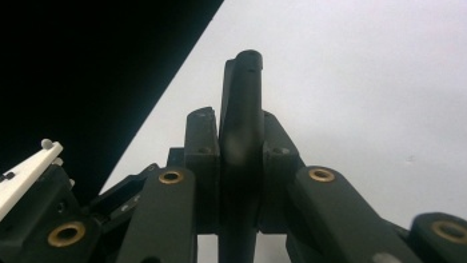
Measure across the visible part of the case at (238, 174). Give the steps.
Real size ≈ 1.2 cm
Edge pixels: (220, 174), (261, 174)
Apparent size = 261 - 220 = 41 px
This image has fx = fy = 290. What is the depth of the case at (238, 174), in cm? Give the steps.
Distance from the camera = focal length · real size / apparent size = 290 · 1.2 / 41 = 8.5 cm
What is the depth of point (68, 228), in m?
0.062
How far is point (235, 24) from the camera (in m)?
0.461
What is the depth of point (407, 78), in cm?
23.1
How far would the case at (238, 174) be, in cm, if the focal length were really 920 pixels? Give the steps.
Distance from the camera = focal length · real size / apparent size = 920 · 1.2 / 41 = 26.9 cm
